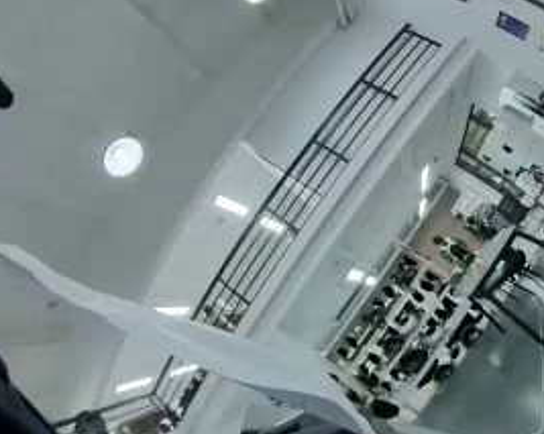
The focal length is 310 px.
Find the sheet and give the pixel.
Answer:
(188, 337)

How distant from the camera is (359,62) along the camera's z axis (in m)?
4.85

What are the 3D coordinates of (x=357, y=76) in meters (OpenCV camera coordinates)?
(1.267, -2.320, 4.787)

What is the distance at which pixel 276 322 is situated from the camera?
158.78 inches

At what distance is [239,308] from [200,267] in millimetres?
1440

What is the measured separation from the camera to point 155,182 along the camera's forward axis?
5.18m

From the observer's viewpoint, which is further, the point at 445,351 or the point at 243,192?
the point at 243,192

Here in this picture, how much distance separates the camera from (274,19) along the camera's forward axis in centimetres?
523.2

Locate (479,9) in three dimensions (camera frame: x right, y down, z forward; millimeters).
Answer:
(2496, -2954, 3221)

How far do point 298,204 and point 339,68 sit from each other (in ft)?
8.01

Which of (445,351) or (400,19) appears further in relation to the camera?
(400,19)

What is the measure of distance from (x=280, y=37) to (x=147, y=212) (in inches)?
145.19

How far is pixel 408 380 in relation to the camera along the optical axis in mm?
3475

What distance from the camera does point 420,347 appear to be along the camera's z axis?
346.4cm

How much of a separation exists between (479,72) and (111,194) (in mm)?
6100

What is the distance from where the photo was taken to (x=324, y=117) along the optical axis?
4828 mm

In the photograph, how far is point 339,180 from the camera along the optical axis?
4096mm
